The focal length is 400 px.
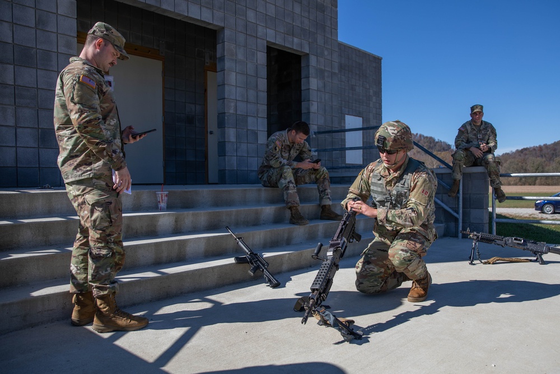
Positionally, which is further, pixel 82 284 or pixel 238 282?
pixel 238 282

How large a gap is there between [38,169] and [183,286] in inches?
88.9

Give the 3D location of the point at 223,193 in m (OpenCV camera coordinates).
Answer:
(-0.67, 0.08, 4.73)

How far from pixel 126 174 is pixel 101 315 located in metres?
0.92

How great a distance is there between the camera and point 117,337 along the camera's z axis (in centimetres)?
247

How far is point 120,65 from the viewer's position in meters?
6.51

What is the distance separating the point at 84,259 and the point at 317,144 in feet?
17.4

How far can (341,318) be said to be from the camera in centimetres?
271

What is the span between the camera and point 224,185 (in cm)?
561

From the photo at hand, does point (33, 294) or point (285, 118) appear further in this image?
point (285, 118)

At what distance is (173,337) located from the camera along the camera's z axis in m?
2.47

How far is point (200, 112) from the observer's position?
7.45m

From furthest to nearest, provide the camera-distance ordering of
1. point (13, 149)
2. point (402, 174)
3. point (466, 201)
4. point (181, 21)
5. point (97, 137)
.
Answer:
point (181, 21) > point (466, 201) > point (13, 149) > point (402, 174) > point (97, 137)

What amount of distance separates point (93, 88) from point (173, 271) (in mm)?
1539

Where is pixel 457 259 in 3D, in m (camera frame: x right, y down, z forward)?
(2.08, 0.85, 4.68)

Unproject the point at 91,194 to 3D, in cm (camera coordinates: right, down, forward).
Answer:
(-117, 5, 247)

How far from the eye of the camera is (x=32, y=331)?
2.50 meters

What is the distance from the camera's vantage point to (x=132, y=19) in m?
6.49

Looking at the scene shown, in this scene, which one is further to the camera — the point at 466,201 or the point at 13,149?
the point at 466,201

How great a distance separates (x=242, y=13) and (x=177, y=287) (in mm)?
4573

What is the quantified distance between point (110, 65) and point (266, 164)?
278cm

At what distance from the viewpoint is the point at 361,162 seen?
488 inches

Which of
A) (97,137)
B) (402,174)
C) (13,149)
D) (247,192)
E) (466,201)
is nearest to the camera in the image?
(97,137)
